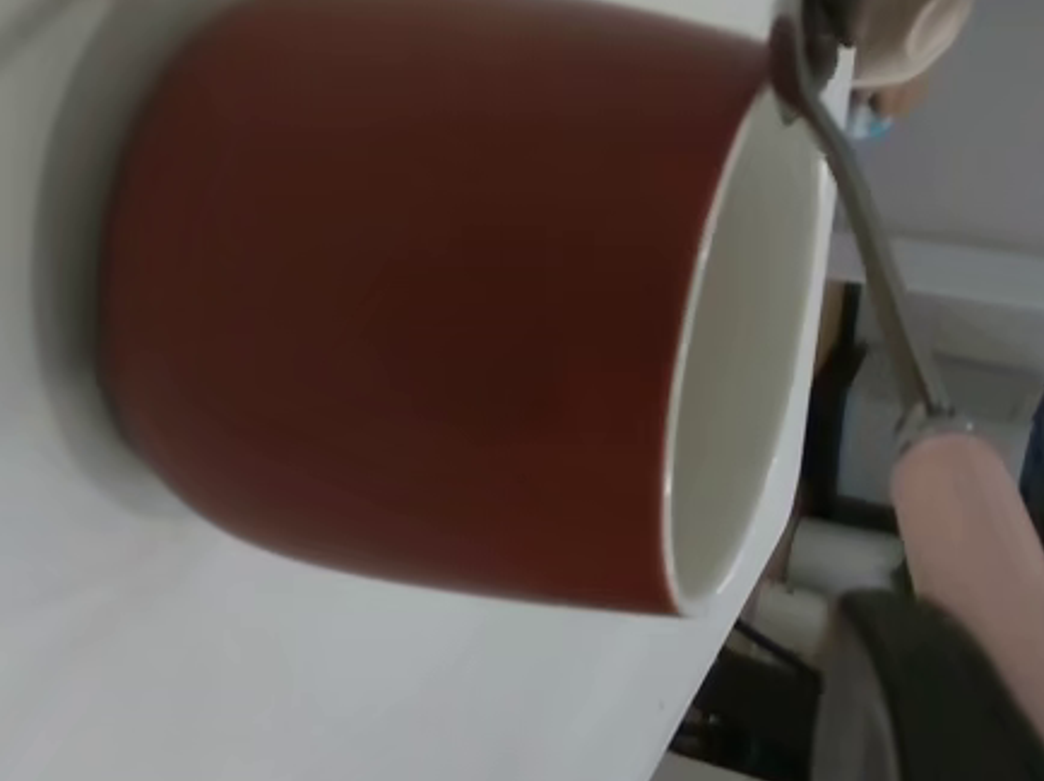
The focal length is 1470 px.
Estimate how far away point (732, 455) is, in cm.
24.4
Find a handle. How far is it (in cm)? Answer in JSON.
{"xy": [973, 546], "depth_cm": 11.8}
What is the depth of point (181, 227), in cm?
20.2
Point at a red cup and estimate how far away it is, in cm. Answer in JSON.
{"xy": [460, 270], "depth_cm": 18.5}
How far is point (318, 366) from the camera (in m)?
0.194
